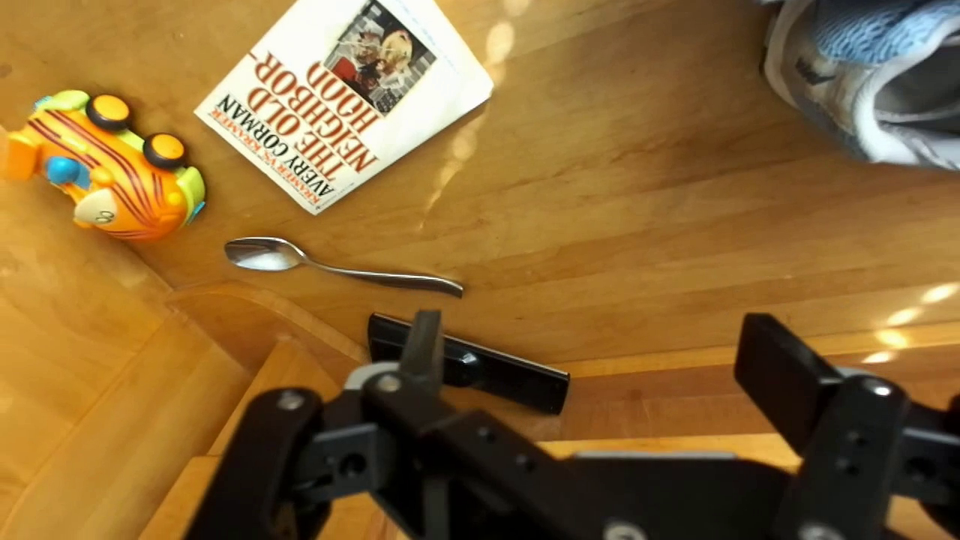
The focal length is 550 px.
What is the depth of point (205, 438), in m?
0.561
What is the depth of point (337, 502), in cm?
34.0
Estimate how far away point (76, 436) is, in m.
0.465
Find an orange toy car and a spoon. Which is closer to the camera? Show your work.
Orange toy car: at (121, 169), depth: about 39.6 cm
Spoon: at (266, 254), depth: about 47.1 cm
Compare the depths: 39.6 < 47.1
Closer: orange toy car
